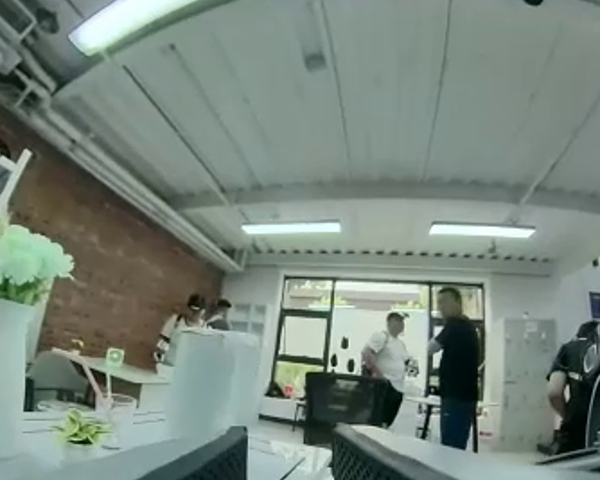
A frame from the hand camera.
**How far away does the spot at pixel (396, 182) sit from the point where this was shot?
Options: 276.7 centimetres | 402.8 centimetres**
276.7 centimetres

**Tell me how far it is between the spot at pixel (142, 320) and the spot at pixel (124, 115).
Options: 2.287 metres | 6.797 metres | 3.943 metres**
2.287 metres

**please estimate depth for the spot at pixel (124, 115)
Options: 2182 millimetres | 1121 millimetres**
2182 millimetres

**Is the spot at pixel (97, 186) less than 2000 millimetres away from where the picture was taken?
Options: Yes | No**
No

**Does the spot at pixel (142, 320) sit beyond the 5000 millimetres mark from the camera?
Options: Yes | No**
No

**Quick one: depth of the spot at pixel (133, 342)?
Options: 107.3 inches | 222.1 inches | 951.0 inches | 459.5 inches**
107.3 inches

